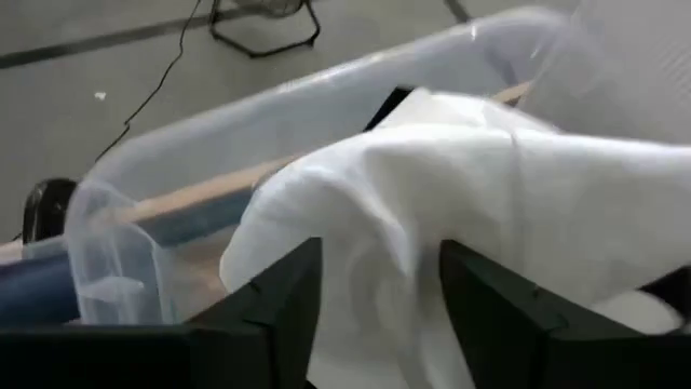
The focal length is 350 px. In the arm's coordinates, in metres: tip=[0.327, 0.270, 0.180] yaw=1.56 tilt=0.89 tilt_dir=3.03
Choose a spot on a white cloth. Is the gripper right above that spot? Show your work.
White cloth: pixel (474, 195)
Going straight down, the gripper lands at: (380, 258)
Gap right in the image ≈ 0.021 m
Gap up in the image ≈ 0.010 m
Image right, in the arm's axes = (cos(yaw), sin(yaw)) = (cos(1.56), sin(1.56)) = (0.011, 1.000)
Image up, in the arm's axes = (-sin(yaw), cos(yaw)) = (-1.000, 0.011)
Move = gap right × image right + gap up × image up = 0.021 × (0.011, 1.000) + 0.010 × (-1.000, 0.011) = (-0.010, 0.021) m
Goal = tip + move = (0.327, 0.270) + (-0.010, 0.021) = (0.317, 0.291) m
Length of the move = √((-0.010)² + 0.021²) = 0.023 m
Lined up (within 0.02 m)? 0.023 ≥ 0.02, so no
